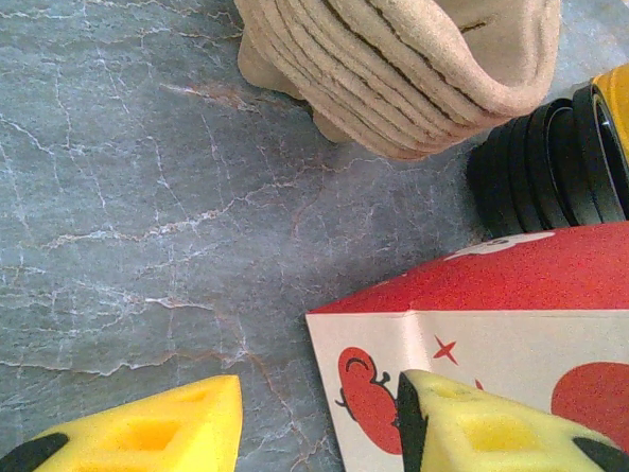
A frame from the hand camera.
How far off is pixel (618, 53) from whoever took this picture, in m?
0.450 metres
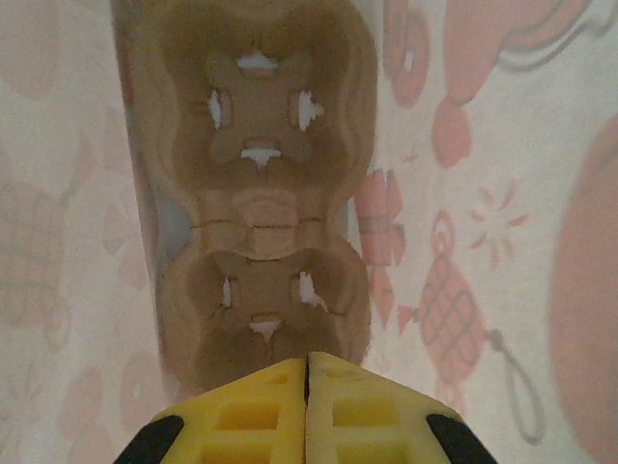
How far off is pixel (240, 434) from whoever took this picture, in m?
0.059 metres
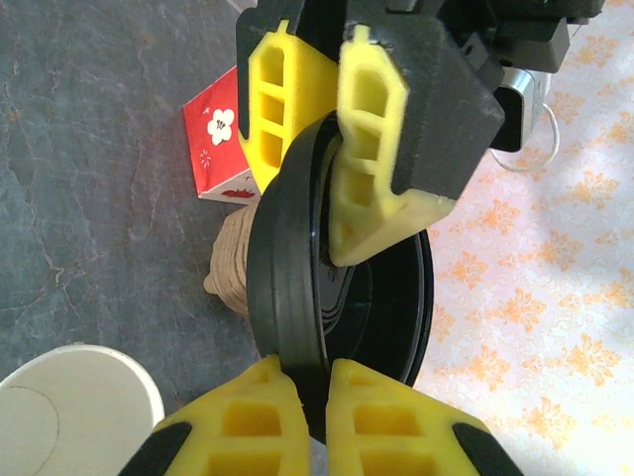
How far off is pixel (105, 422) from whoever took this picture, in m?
0.193 metres
